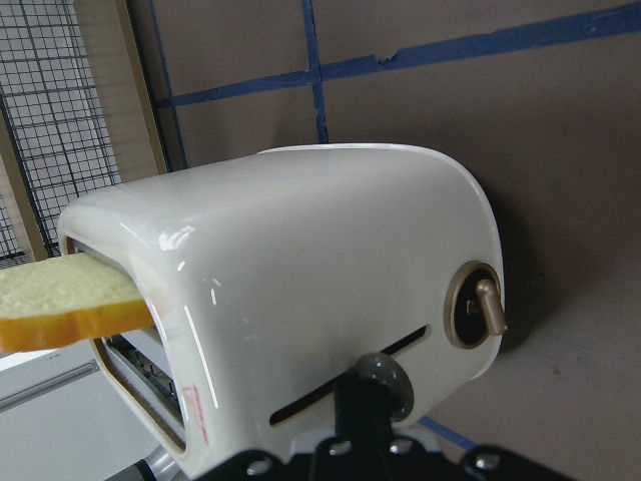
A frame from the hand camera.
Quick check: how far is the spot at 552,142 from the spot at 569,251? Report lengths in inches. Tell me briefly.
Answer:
Close to 2.0in.
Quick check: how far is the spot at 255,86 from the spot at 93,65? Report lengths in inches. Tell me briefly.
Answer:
Close to 13.8in.
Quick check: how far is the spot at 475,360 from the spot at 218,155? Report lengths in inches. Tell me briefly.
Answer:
Close to 12.3in.
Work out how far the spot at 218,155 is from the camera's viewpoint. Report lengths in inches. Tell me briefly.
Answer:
Roughly 17.5in from the viewpoint.
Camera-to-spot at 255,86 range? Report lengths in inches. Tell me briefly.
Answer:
I'd estimate 14.3in.
